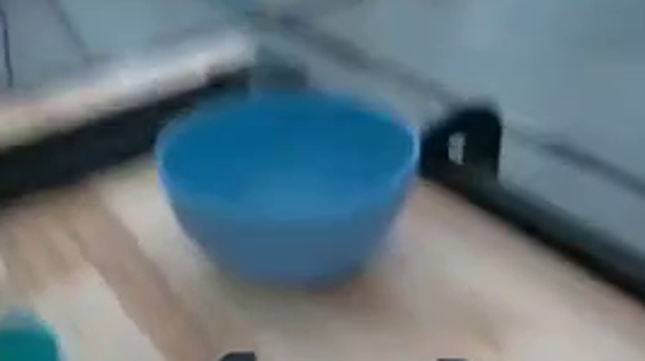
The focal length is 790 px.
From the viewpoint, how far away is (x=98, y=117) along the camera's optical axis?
0.633 meters

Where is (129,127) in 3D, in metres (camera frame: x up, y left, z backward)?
(0.041, 0.152, -0.619)

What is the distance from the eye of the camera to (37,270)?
0.478 meters

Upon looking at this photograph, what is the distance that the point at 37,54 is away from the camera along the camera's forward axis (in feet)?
10.503

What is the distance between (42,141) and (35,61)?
107.50 inches

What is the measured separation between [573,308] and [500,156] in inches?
7.27

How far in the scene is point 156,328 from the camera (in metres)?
0.428

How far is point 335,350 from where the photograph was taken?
0.409 metres

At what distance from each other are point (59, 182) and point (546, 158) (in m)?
1.993

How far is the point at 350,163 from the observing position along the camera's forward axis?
49.6 centimetres

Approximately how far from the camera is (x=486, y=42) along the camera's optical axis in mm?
3106

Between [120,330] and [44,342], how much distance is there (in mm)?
89

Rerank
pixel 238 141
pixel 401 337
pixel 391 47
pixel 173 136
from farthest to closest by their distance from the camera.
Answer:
pixel 391 47 → pixel 238 141 → pixel 173 136 → pixel 401 337

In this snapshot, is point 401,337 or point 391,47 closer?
point 401,337

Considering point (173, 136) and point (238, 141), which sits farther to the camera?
point (238, 141)

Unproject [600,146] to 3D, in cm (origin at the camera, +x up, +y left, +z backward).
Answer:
(9.5, -81.8, -240.9)

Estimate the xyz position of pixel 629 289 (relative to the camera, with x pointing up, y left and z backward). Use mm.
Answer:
(-60, -167, -438)

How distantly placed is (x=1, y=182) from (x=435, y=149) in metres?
0.304

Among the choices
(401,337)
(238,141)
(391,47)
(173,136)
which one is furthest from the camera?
(391,47)

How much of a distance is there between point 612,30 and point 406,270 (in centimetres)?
295.6

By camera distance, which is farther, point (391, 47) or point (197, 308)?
point (391, 47)

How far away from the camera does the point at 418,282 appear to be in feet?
1.505

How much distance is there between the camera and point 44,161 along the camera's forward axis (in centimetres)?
57.3
